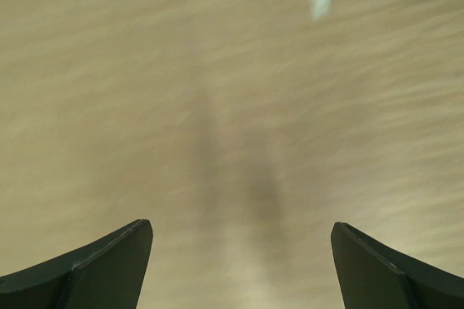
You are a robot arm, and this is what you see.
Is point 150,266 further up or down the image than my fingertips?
In the image, point 150,266 appears further down.
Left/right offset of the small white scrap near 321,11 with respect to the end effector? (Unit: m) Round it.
Should be 0.06 m to the right.
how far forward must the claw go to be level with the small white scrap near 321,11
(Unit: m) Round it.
Approximately 0.20 m.
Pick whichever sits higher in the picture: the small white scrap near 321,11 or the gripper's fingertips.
The small white scrap near 321,11 is higher in the picture.
